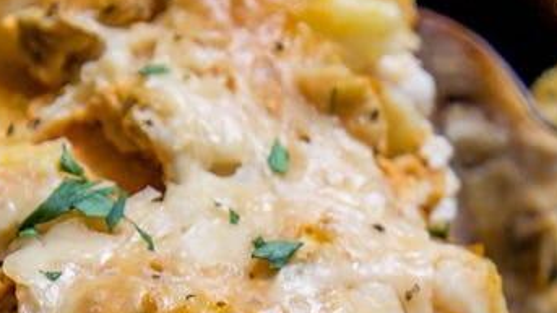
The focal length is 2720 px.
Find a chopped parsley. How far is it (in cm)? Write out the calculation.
Pixel: (80, 201)
Endpoints: (41, 198), (150, 235)
Apparent size = √((150 - 41)² + (235 - 198)²) = 115 px
Physical size ≈ 1.4 cm
Distance = focal length × physical size / apparent size = 2720 × 1.4 / 115 = 33.1 cm
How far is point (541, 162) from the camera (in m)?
0.387
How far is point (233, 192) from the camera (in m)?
0.338
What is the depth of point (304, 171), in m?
0.345
